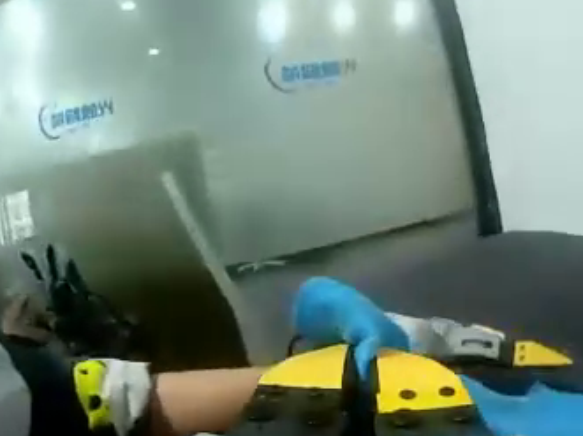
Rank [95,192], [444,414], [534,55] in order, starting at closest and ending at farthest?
1. [444,414]
2. [534,55]
3. [95,192]

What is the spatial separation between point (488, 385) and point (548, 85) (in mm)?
739

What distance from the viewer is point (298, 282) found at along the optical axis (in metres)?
1.010

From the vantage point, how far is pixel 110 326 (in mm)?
728

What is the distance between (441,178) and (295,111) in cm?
46.2

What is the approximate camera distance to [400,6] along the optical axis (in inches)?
37.21

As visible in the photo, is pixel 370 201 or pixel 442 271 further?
pixel 370 201

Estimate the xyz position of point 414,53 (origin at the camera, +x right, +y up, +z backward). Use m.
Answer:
(0.347, 0.479, -0.964)

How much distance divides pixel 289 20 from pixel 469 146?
0.642m

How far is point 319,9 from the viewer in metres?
0.923

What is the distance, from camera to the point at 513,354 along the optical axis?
0.856ft

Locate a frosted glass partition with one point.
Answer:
[229, 90]

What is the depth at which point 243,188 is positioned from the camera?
96.0 cm

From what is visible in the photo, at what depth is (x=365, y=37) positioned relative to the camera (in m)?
0.943

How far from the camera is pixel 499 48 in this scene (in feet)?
2.617

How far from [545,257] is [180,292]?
888 millimetres

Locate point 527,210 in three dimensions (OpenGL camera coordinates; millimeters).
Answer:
(629, 9, -860)

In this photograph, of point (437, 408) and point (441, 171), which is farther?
point (441, 171)
